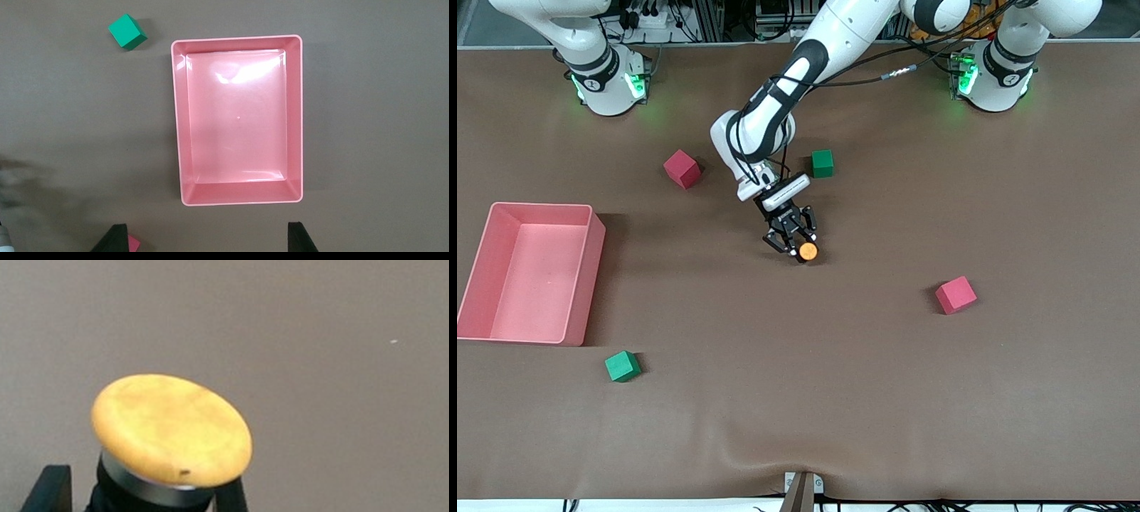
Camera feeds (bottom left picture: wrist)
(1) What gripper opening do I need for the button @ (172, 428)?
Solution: 3.7 cm
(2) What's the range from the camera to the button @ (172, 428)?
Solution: 12.5 cm
